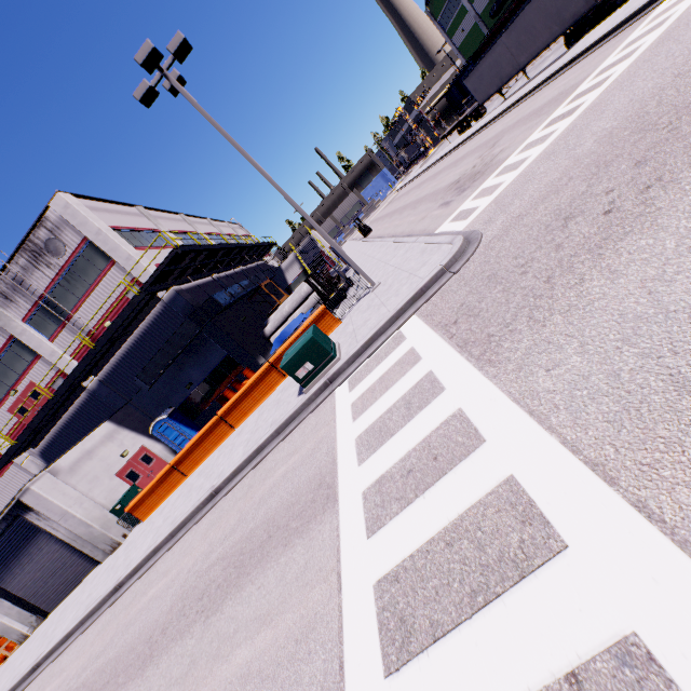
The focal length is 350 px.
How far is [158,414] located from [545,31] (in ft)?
112

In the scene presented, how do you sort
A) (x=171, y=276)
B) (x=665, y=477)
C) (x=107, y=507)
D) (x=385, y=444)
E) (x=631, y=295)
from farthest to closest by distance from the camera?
1. (x=171, y=276)
2. (x=107, y=507)
3. (x=385, y=444)
4. (x=631, y=295)
5. (x=665, y=477)

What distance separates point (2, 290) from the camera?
67.5 ft

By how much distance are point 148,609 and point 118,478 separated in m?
12.8

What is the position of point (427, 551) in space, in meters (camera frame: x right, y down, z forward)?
(0.81, 2.05, 3.44)

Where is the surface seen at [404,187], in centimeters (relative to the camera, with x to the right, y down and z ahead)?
(902, -2424, 5294)

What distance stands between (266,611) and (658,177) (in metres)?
8.18

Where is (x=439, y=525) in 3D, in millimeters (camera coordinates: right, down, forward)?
(968, 1842, 3541)

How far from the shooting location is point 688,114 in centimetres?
548

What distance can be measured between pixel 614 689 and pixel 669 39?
529 inches

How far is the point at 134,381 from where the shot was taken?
22547 mm

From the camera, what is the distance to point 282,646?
13.2ft

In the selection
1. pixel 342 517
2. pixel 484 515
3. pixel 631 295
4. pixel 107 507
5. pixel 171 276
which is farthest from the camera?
pixel 171 276

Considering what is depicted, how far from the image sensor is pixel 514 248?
6.89 metres

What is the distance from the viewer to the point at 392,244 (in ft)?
59.3

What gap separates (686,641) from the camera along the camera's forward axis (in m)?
1.82

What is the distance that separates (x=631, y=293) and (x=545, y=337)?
0.95 m

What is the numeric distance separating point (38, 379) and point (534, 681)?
2902 cm

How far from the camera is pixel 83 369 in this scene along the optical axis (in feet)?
62.1

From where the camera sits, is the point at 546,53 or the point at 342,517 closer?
the point at 342,517

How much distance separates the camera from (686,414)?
101 inches

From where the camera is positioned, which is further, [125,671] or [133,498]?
[133,498]

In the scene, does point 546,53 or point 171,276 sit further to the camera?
point 546,53
